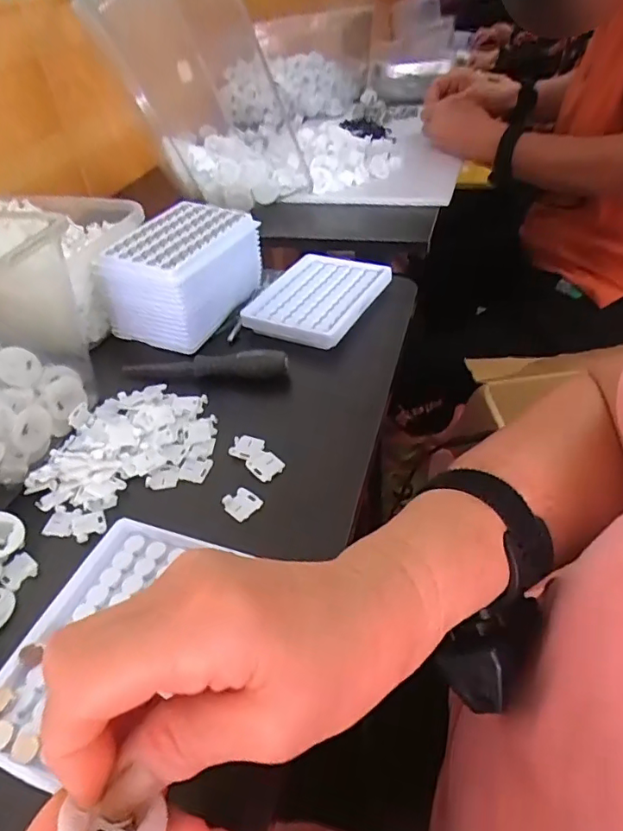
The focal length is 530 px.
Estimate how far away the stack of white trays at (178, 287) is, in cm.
49.4
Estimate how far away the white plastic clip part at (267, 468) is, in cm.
36.5
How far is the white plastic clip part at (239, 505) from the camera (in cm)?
34.3
